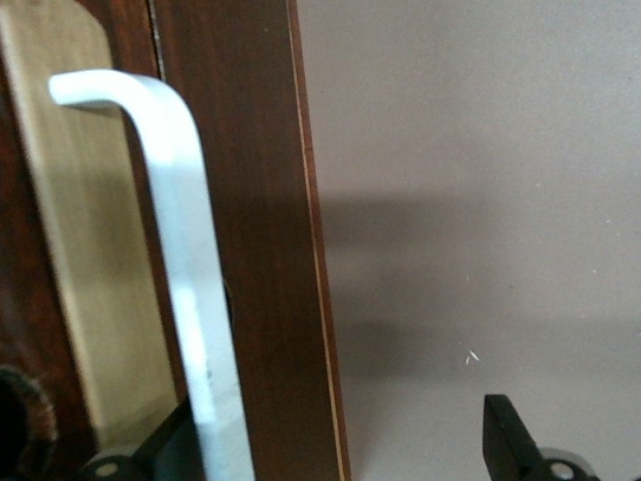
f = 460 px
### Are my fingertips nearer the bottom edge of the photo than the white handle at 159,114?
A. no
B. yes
B

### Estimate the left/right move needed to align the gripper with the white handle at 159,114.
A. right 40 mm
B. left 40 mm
B

